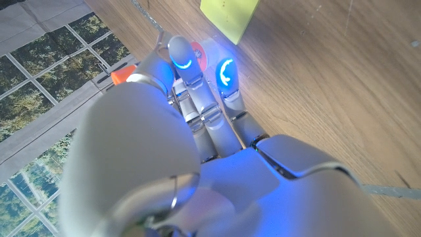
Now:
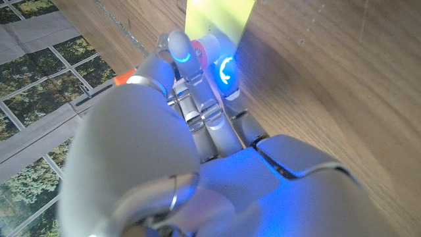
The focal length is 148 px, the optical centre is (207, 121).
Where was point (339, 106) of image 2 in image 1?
[328, 84]
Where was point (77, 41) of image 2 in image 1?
[90, 19]
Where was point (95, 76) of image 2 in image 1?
[111, 54]
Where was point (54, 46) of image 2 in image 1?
[69, 24]
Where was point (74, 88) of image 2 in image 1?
[94, 66]
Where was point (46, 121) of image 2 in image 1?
[74, 97]
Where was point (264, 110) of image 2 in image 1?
[270, 87]
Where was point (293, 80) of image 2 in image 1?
[295, 63]
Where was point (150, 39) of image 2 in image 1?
[169, 21]
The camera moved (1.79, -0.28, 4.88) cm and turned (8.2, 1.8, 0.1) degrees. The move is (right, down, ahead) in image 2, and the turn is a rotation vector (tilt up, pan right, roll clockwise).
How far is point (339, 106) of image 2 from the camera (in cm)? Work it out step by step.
Match in image 1: (328, 84)
Lens distortion: small
Corrected for the turn = (328, 84) rotated by (-8.2, -1.8, -0.1) degrees = (318, 106)
Parallax in x = 318 − 339 = -21 px
Pixels from centre = 318 − 207 = 111 px
Depth = (focal length × move right − pixels from centre × move ahead) ÷ parallax = (148 × 1.79 − 111 × 4.88) ÷ (-21) = (264.92 − 541.68) ÷ (-21) = -276.76 ÷ (-21) = 13.2 cm
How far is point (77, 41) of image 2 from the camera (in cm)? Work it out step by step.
Match in image 1: (90, 19)
Lens distortion: small, but non-square pixels can throw off triangulation
Depth ≈ 58.2 cm
